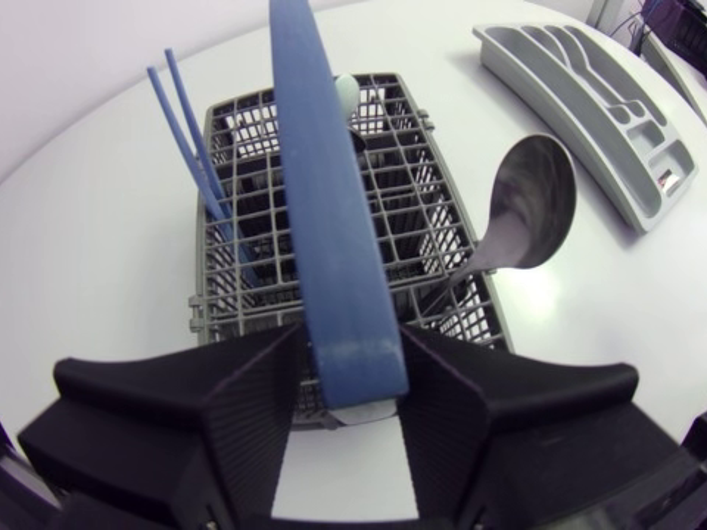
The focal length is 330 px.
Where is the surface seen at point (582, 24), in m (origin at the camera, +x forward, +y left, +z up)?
(0.518, -0.584, 0.584)

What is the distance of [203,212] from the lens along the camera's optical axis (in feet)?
0.58

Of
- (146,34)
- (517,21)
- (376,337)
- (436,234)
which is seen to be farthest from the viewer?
(517,21)

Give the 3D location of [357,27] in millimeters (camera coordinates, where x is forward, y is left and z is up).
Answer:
(451, -8, 392)

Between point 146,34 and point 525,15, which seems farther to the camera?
point 525,15

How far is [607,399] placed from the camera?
3.9 centimetres

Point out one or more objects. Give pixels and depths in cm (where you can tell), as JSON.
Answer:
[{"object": "cutlery basket", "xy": [426, 164], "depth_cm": 18.6}, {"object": "spoon", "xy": [532, 199]}]

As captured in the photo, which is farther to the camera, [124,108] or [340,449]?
[124,108]

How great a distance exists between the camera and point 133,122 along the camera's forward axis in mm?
380

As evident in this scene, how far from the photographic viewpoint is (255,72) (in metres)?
0.41

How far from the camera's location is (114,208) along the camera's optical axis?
323 millimetres

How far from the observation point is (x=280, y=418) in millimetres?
83

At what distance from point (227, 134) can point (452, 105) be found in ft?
0.93

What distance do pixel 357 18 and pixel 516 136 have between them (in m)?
0.35

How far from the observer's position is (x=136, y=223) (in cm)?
31.3

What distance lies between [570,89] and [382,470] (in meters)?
0.50

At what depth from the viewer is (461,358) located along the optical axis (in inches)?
2.55

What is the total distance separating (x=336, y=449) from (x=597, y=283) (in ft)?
0.96
